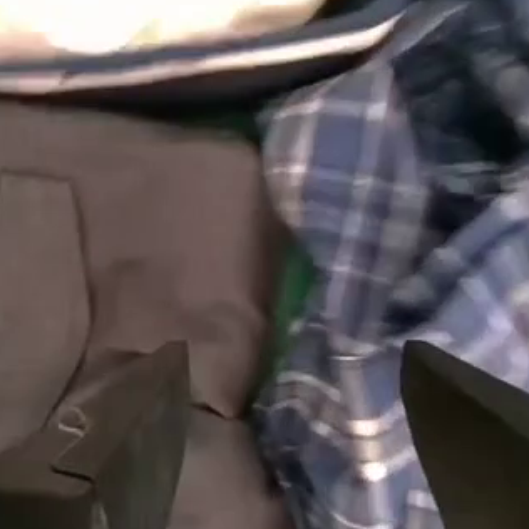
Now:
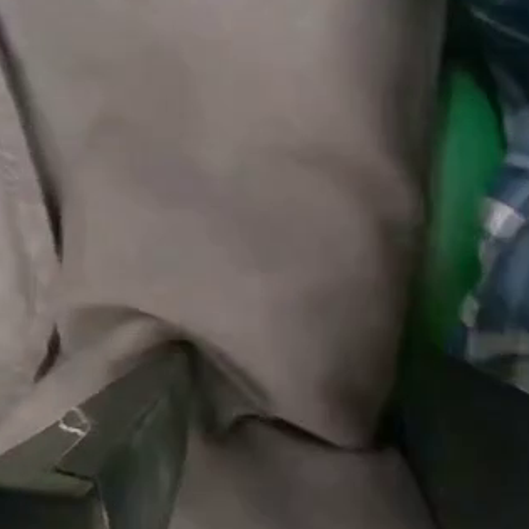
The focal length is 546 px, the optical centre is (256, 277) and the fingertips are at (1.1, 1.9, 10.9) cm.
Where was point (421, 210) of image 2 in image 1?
[267, 324]
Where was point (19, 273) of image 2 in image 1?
[69, 326]
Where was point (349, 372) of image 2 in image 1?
[232, 385]
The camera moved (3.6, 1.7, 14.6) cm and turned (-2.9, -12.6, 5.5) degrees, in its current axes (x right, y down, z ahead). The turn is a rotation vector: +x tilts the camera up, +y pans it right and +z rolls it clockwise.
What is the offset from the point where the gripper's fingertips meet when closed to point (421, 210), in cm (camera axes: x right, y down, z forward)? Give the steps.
In image 1: (267, 324)
Lens distortion: small
Corrected for the turn = (267, 324) rotated by (2.9, 12.6, -5.5) degrees = (393, 290)
Disparity in y = 290 − 210 = 80 px
Pixels from centre = 290 − 277 = 13 px
Depth = (focal length × move down − pixels from centre × move ahead) ÷ disparity = (546 × 1.7 − 13 × 14.6) ÷ 80 = (928.2 − 189.8) ÷ 80 = 738.4 ÷ 80 = 9.2 cm
Right of the camera = (x − centre x) × depth ÷ focal length = (421 − 256) × 9.2 ÷ 546 = 2.8 cm
Down from the camera = (y − centre y) × depth ÷ focal length = (210 − 277) × 9.2 ÷ 546 = -1.1 cm
Offset = (right, down, depth) − fingertips = (2.8, -1.1, 9.2) − (1.1, 1.9, 10.9) = (1.7, -3.0, -1.7) cm
Is that point where the fingertips would close? no
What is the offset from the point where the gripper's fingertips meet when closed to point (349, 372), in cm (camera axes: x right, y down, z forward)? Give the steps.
In image 1: (232, 385)
Lens distortion: too large to triangulate
Depth by eye ≈ 10.0 cm
Right of the camera = (x − centre x) × depth ÷ focal length = (349 − 256) × 10.0 ÷ 546 = 1.7 cm
Down from the camera = (y − centre y) × depth ÷ focal length = (372 − 277) × 10.0 ÷ 546 = 1.7 cm
Offset = (right, down, depth) − fingertips = (1.7, 1.7, 10.0) − (1.1, 1.9, 10.9) = (0.6, -0.2, -0.9) cm
Is that point where the fingertips would close? yes
